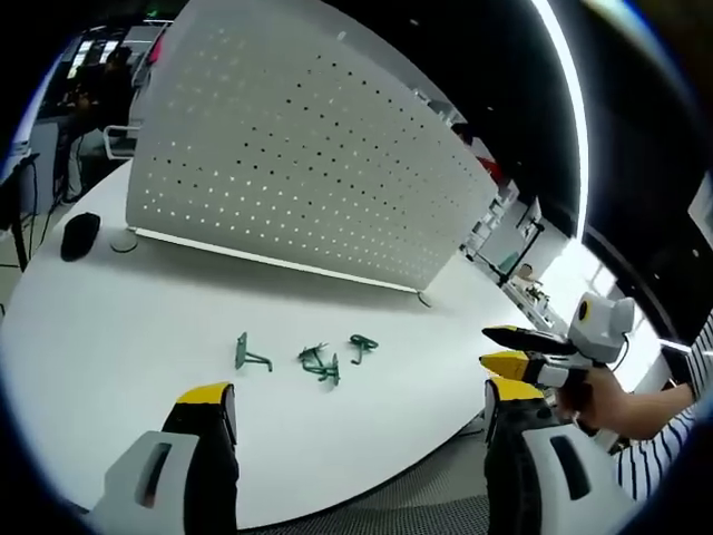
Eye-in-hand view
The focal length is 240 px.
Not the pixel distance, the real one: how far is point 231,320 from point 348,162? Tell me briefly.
As the crow flies, point 231,320 to point 348,162 is 281 millimetres.
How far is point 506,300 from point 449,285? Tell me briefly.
The straight-line distance between point 506,300 and point 449,285 is 948 millimetres.
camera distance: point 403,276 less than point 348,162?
No.
